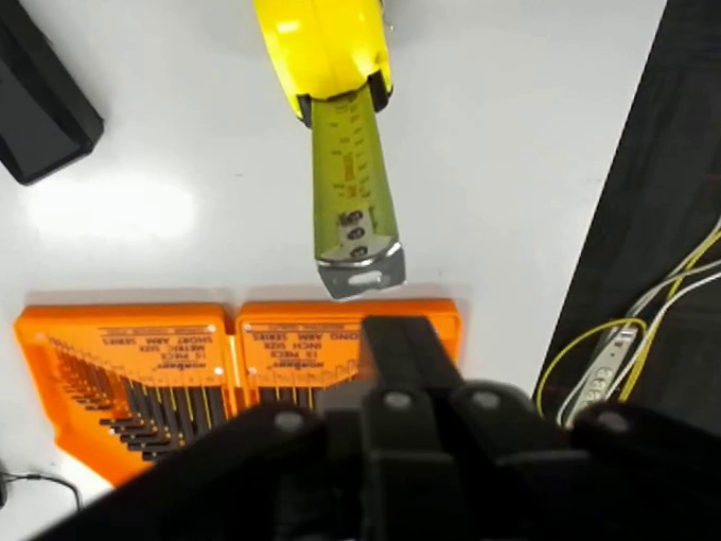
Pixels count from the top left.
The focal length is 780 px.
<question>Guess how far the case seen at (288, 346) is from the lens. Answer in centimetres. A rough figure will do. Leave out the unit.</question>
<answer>46</answer>
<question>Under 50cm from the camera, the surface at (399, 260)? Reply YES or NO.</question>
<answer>YES</answer>
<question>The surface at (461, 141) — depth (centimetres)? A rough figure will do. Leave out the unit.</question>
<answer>41</answer>
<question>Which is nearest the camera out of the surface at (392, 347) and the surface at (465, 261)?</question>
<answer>surface at (392, 347)</answer>
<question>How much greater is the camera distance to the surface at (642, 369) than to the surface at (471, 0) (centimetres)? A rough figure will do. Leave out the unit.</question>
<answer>152</answer>
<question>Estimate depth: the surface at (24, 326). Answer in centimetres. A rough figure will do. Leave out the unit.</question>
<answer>45</answer>
